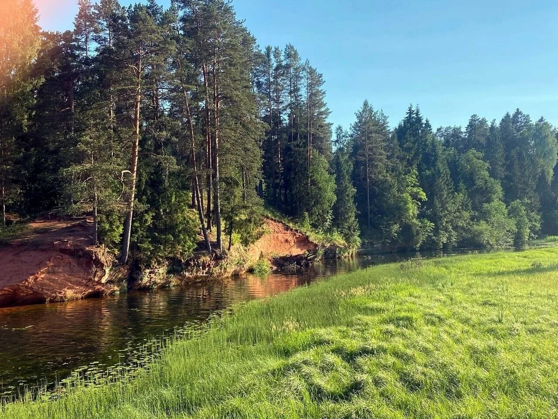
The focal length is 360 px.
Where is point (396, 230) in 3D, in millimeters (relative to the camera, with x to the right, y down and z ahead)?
(19780, 3473, 60188)

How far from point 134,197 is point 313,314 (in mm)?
19842

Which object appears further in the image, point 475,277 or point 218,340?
point 475,277

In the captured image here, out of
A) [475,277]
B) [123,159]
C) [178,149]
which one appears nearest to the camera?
[475,277]

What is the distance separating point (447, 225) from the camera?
213 ft

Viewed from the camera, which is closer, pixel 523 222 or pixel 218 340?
pixel 218 340

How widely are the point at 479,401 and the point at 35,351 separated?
13692 mm

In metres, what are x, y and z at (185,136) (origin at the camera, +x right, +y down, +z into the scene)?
(-8.80, -6.86, 33.94)

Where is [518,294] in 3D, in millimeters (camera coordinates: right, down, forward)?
(9007, 3194, 13516)

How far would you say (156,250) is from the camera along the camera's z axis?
2766cm

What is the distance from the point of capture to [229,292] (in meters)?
23.9

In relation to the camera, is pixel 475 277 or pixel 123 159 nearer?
pixel 475 277

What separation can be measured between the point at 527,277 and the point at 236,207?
22374mm

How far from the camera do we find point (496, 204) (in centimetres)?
7044

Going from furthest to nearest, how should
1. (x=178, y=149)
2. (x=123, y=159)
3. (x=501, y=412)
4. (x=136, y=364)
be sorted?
(x=178, y=149) → (x=123, y=159) → (x=136, y=364) → (x=501, y=412)

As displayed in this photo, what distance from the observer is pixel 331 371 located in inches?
291

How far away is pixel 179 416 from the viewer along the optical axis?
6.35m

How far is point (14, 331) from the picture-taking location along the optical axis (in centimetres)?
1540

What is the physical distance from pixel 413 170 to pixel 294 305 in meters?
60.9

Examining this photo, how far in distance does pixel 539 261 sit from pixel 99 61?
117 feet

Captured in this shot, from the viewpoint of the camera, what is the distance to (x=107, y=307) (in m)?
20.2

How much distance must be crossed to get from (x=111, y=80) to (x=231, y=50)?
1090cm

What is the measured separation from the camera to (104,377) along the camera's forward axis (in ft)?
31.8
